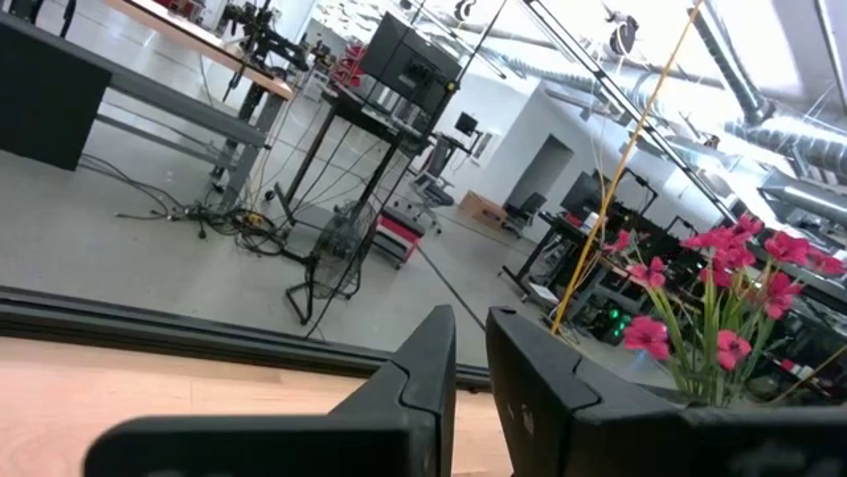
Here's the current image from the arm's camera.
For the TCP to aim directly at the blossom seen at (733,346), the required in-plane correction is 256 millimeters to the right and 155 millimeters down.
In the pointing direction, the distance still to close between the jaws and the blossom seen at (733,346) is 221 millimeters.
